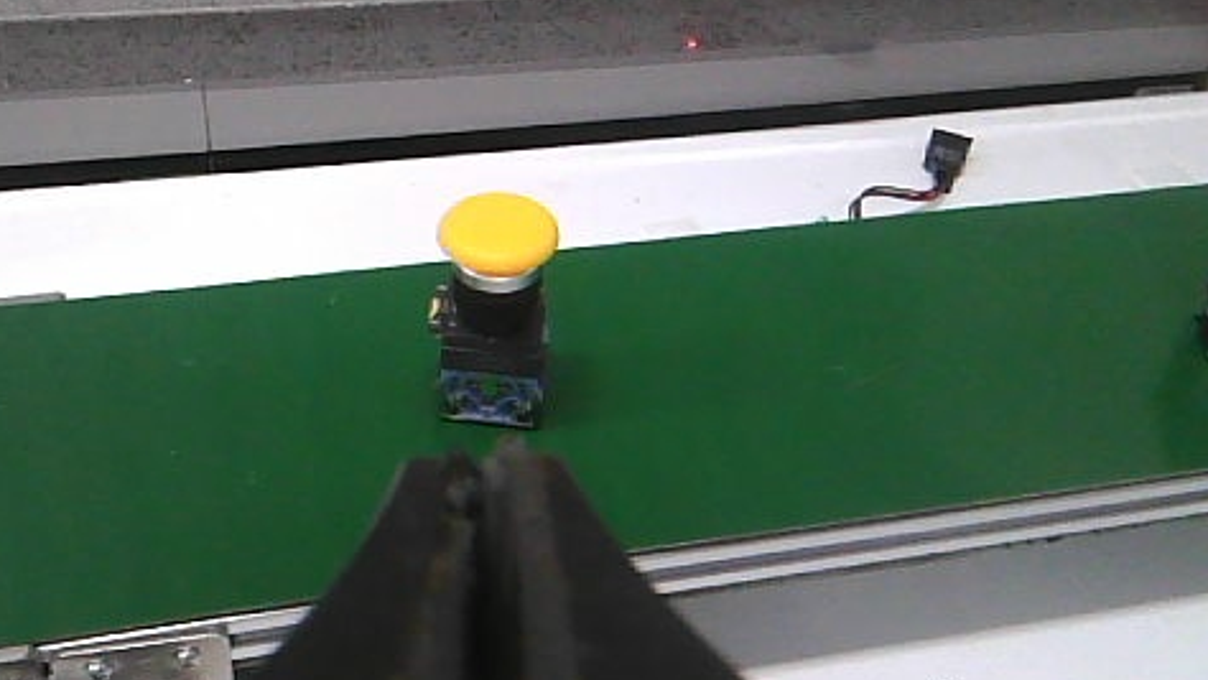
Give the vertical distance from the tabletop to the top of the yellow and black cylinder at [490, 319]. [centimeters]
14 centimeters.
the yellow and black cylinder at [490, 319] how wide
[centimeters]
4 centimeters.
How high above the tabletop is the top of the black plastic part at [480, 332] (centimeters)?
12 centimeters.
